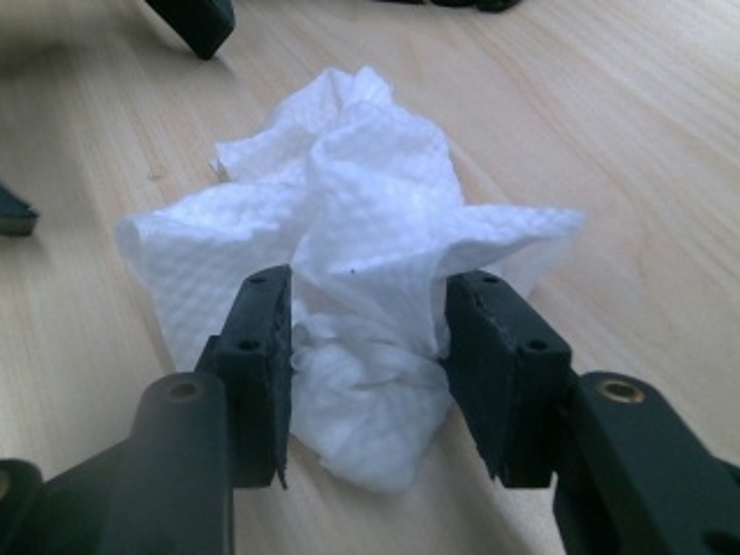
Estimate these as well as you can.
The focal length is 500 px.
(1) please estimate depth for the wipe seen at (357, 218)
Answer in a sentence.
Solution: Along the camera's viewing axis, the wipe seen at (357, 218) is 9.5cm out.
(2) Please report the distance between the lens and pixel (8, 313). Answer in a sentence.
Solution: Pixel (8, 313) is at a depth of 11.8cm.
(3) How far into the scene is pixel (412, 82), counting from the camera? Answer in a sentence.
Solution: The distance between the lens and pixel (412, 82) is 16.5cm.
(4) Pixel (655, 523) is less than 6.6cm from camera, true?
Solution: Yes.
